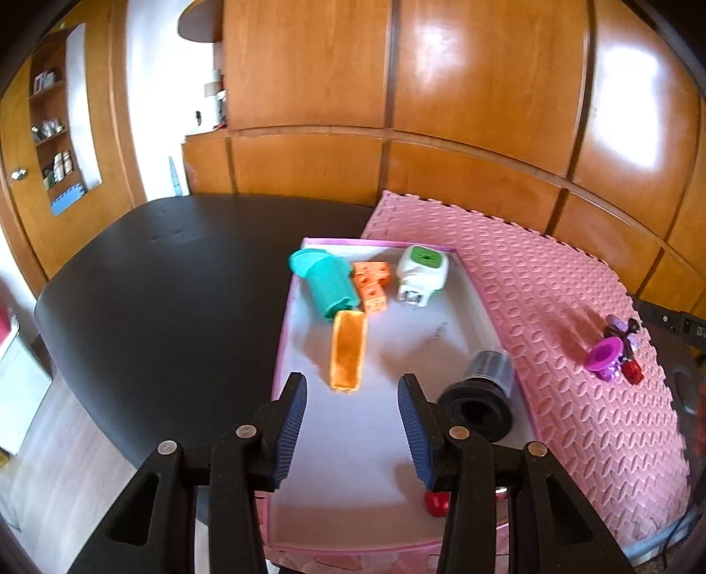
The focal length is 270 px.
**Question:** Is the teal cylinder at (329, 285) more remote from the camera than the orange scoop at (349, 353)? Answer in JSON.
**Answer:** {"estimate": true}

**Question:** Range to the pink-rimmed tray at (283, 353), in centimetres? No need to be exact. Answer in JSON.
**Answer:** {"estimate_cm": 20}

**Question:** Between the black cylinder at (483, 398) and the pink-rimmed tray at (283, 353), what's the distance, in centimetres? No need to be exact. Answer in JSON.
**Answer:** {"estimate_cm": 15}

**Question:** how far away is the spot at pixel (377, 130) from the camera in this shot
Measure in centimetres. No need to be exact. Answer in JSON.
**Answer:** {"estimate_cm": 45}

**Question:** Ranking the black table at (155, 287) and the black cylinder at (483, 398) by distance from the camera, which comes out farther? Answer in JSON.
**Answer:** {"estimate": "black table"}

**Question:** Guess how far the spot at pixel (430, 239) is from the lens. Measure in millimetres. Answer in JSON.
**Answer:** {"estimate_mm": 390}

